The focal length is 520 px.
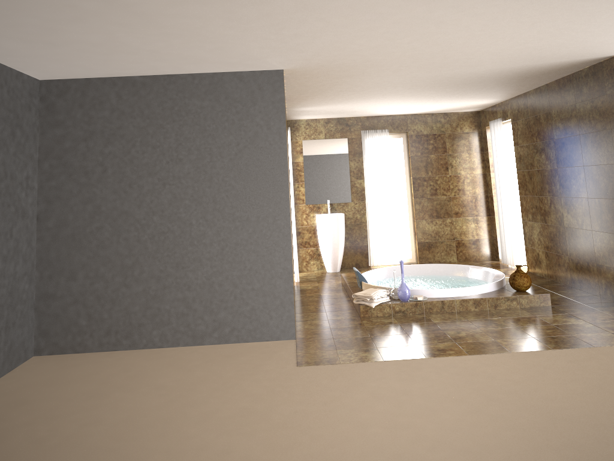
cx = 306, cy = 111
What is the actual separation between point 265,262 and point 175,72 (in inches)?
77.7

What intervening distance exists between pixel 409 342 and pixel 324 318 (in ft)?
3.90

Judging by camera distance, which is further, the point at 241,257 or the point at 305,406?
the point at 241,257

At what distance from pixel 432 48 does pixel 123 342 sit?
149 inches

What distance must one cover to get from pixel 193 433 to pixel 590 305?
4.28 m

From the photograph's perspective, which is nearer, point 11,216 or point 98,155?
point 11,216

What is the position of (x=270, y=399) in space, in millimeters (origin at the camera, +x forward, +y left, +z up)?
(3386, 237, -1882)

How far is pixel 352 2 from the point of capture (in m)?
3.30

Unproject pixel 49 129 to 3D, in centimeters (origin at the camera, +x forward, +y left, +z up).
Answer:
(489, 243, -17)

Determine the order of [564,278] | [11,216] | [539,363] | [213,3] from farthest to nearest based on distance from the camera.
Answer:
1. [564,278]
2. [11,216]
3. [539,363]
4. [213,3]

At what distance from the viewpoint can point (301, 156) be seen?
28.7 feet

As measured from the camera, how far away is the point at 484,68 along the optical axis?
5507mm

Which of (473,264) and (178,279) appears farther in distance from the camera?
(473,264)

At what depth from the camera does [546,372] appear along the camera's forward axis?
142 inches

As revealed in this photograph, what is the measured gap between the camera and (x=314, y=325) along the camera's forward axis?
514 cm

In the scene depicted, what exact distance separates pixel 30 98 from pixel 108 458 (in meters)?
3.18

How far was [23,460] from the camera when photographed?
2.76 m

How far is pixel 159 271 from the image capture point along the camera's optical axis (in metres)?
4.74

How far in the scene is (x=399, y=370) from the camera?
3781 millimetres

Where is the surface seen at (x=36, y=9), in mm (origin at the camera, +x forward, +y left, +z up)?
(3126, 1633, 614)

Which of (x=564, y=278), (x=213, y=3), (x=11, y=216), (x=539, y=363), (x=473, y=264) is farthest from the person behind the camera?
(x=473, y=264)

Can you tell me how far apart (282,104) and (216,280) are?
174cm

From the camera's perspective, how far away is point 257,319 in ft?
15.4
